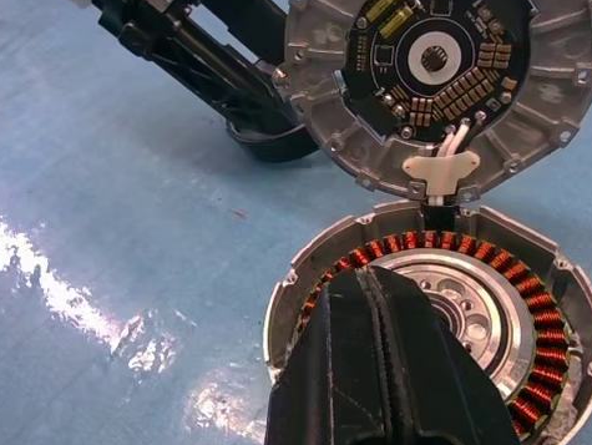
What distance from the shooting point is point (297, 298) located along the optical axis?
15.2 centimetres

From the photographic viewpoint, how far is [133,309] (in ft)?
0.651

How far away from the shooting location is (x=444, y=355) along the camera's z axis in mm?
70

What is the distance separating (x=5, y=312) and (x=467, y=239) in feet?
0.630

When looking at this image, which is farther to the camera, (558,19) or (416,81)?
(416,81)

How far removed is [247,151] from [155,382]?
121mm

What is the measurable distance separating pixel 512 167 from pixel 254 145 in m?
0.124

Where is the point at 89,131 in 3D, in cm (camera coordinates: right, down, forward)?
(-12.6, -5.6, 30.1)

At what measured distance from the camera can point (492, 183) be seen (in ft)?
0.493

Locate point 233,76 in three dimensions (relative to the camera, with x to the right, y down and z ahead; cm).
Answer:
(-2.6, -6.2, 21.0)

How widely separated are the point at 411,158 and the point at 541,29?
4.9cm

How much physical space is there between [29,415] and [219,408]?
7.3 cm

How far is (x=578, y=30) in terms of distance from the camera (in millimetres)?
124

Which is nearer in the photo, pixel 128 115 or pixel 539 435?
pixel 539 435

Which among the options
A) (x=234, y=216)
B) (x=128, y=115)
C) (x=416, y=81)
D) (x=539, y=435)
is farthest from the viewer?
(x=128, y=115)

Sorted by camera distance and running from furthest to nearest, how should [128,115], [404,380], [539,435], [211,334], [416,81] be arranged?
[128,115]
[211,334]
[416,81]
[539,435]
[404,380]

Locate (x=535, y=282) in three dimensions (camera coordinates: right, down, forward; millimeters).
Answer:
(68, 17, 137)

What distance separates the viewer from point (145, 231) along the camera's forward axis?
0.229 m

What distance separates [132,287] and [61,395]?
49 mm

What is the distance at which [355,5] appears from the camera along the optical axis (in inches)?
5.40

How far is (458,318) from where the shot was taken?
135mm

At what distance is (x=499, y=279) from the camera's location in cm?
13.9

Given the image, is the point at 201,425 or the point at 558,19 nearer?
the point at 558,19
